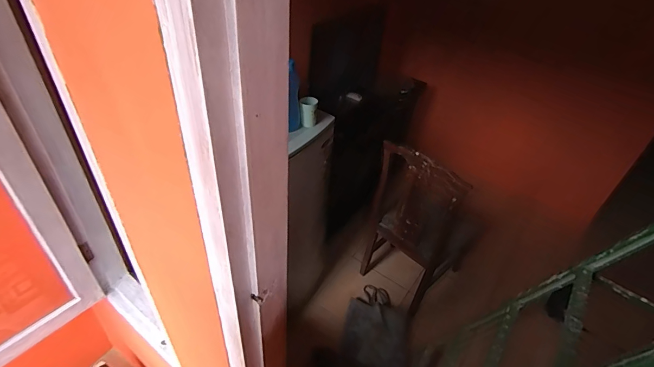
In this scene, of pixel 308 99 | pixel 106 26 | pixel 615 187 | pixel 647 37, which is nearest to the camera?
pixel 106 26

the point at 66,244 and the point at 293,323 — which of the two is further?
the point at 293,323

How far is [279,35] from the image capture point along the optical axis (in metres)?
0.323

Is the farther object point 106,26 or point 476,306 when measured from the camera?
point 476,306

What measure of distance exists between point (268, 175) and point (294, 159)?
93.6cm

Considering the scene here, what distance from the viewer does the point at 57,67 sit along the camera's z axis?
47.4cm

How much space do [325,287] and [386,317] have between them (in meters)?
0.402

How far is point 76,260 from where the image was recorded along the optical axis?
1078 millimetres

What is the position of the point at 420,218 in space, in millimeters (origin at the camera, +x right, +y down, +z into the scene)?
(434, 162, 1694)

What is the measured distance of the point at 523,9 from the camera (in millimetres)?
2424

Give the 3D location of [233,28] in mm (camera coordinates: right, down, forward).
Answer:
(-72, -120, 283)

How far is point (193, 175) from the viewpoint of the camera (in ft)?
1.233

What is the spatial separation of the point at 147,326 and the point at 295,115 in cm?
85.0

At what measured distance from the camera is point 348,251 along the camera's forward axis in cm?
212.3

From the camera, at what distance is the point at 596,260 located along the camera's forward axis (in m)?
0.962

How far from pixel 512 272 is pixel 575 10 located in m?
1.681

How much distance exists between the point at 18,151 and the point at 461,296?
2460mm

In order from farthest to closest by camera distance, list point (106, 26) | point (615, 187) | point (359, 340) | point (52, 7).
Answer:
1. point (615, 187)
2. point (359, 340)
3. point (106, 26)
4. point (52, 7)

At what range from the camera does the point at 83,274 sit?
1.118 meters

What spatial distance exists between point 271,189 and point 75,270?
3.231 ft

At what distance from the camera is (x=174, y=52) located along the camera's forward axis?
0.291m

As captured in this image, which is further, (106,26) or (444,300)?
(444,300)

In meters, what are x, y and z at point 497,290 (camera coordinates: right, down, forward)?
(1.100, 0.693, 2.364)
